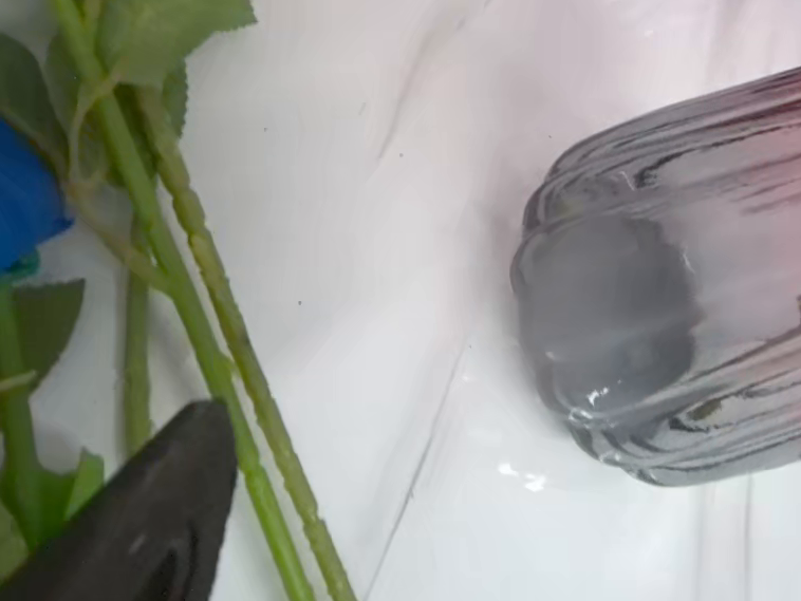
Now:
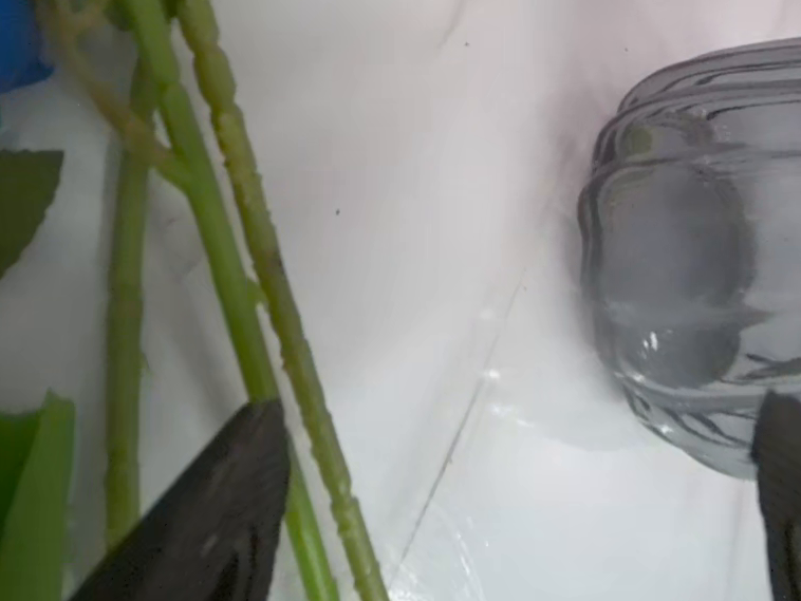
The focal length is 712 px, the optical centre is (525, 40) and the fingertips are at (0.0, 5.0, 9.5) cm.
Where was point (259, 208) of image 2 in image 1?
[228, 302]
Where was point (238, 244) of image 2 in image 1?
[214, 331]
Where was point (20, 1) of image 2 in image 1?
[48, 178]
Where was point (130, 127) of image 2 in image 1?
[130, 256]
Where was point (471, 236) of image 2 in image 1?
[417, 308]
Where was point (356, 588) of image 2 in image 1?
[329, 593]
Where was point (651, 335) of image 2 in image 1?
[580, 367]
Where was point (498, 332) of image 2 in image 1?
[447, 387]
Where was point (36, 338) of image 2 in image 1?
[73, 416]
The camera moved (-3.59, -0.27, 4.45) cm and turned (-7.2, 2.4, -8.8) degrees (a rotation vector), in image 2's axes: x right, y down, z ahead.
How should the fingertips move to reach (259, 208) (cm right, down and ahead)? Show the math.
In image 1: (228, 302)
Lens distortion: small
With the camera's turn undone = (228, 302) rotated by (7.2, -2.4, 8.8) degrees = (173, 159)
Disparity in x = 173 - 259 = -86 px
Pixels from centre = 173 - 525 = -352 px
Depth = (focal length * move right - pixels from centre * move ahead) / disparity = (712 * (-3.59) - (-352) * 4.45) / (-86) = (-2556.08 - (-1566.4)) / (-86) = -989.68 / (-86) = 11.5 cm
Right of the camera ~ -4.3 cm
Down from the camera ~ 2.5 cm
From the fingertips = (right, down, depth) - fingertips = (-4.3, 2.5, 11.5) - (0.0, 5.0, 9.5) = (-4.3, -2.5, 2.0) cm
Would the fingertips close on that exact spot? no
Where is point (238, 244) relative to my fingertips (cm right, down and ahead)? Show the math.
In image 1: (214, 331)
Lens distortion: small
With the camera's turn undone = (214, 331) rotated by (7.2, -2.4, 8.8) degrees = (157, 185)
Disparity in x = 157 - 238 = -81 px
Pixels from centre = 157 - 525 = -368 px
Depth = (focal length * move right - pixels from centre * move ahead) / disparity = (712 * (-3.59) - (-368) * 4.45) / (-81) = (-2556.08 - (-1637.6)) / (-81) = -918.48 / (-81) = 11.3 cm
Right of the camera ~ -4.6 cm
Down from the camera ~ 3.1 cm
From the fingertips = (right, down, depth) - fingertips = (-4.6, 3.1, 11.3) - (0.0, 5.0, 9.5) = (-4.6, -1.9, 1.8) cm
Would the fingertips close on that exact spot? no
